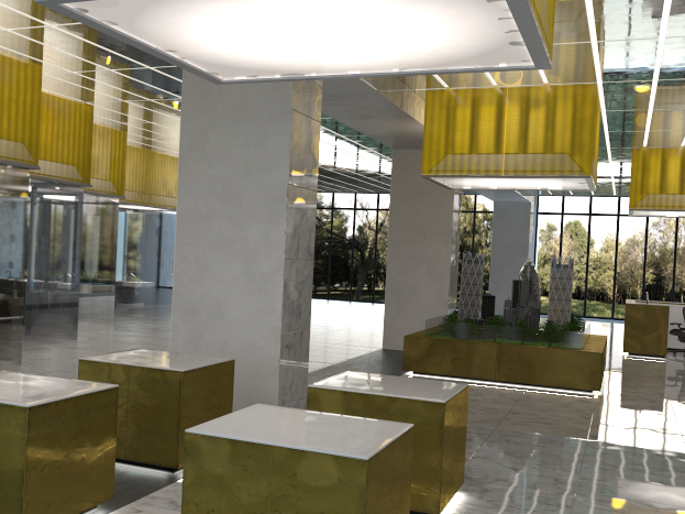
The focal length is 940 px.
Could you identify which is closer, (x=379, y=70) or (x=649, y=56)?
(x=379, y=70)

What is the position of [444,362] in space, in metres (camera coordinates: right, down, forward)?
(1.98, 2.17, 20.57)

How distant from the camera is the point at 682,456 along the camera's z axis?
14161mm

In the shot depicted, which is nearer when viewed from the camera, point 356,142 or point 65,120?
point 65,120

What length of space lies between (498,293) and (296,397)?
35.4 meters

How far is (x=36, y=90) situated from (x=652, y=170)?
18810mm

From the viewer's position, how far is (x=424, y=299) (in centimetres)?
2630

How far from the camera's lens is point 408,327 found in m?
26.4

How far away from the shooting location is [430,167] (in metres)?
20.3

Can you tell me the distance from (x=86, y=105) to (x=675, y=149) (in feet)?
54.9

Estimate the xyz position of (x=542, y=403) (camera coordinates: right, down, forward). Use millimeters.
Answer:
(3377, 2601, 18243)

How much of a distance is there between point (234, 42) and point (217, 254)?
18.4ft

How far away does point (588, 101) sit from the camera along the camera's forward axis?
1965 cm

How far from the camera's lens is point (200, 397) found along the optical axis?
10.3 meters

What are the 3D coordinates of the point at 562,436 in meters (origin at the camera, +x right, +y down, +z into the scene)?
(3.01, 2.58, 14.87)

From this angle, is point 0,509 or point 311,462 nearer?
point 311,462

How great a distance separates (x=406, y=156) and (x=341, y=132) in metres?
2.08

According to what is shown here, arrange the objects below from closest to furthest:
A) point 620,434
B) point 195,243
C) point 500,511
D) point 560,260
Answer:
point 500,511 < point 195,243 < point 620,434 < point 560,260

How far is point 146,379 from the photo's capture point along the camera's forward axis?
9954 millimetres

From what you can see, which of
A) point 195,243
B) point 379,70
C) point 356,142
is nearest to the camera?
point 379,70

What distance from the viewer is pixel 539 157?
19849 millimetres

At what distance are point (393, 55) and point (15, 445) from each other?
14.8 ft

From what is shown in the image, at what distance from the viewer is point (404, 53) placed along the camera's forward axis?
827 cm
